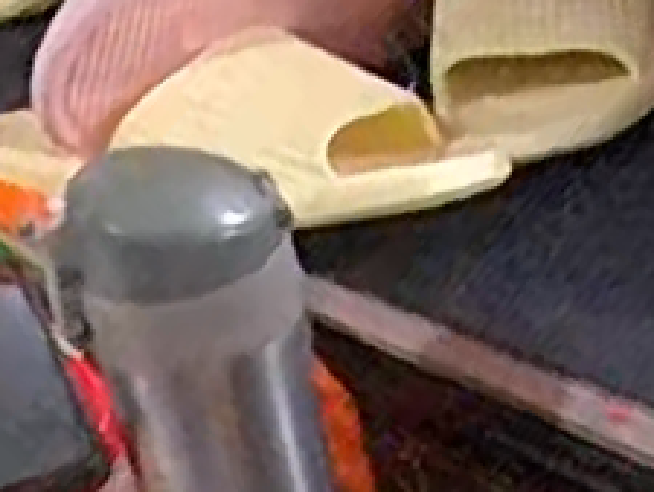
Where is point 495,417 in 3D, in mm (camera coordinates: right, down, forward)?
(61, 62, 582)

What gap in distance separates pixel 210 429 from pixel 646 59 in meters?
0.285

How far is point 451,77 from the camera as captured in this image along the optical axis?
0.700 metres

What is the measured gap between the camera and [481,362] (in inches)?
22.91

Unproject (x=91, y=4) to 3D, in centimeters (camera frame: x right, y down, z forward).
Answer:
(-8.8, -9.0, 62.9)

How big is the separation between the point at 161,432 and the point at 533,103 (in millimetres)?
268

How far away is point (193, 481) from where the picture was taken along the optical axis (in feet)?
1.650

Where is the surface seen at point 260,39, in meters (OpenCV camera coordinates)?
(-0.026, -0.082, 0.660)

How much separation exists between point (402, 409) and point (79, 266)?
0.614 ft

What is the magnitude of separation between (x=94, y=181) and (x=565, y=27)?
292mm

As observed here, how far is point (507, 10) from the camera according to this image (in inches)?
27.76

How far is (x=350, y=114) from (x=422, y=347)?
0.095 meters

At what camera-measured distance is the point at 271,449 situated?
512 mm

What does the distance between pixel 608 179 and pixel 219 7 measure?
0.186 m

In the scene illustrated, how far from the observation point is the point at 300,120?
0.613 meters

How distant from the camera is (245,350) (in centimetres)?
48.6

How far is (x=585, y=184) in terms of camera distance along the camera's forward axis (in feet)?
2.312

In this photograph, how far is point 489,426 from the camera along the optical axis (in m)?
0.587
